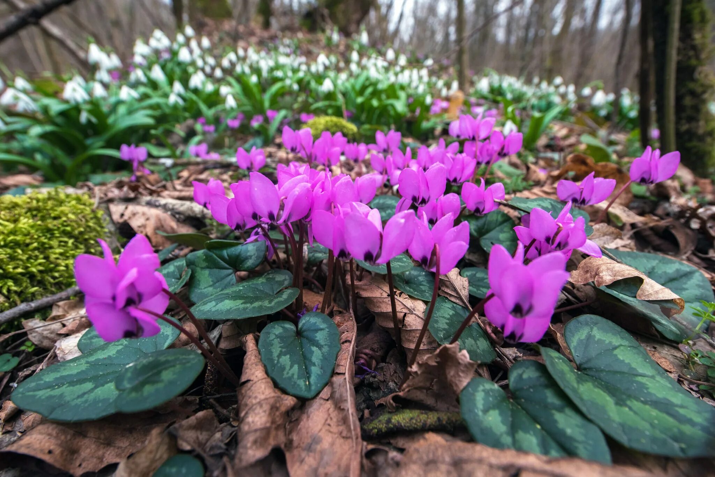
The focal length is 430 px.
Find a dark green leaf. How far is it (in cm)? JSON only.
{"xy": [249, 297], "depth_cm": 17.4}
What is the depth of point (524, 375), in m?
0.145
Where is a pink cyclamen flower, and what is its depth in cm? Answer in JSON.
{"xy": [122, 290], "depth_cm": 12.4}
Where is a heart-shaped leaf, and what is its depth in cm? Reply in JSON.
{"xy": [530, 415], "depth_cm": 13.6}
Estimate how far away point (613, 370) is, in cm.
15.1
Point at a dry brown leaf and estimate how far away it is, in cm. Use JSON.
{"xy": [259, 410], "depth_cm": 14.2}
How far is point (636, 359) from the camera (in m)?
0.153
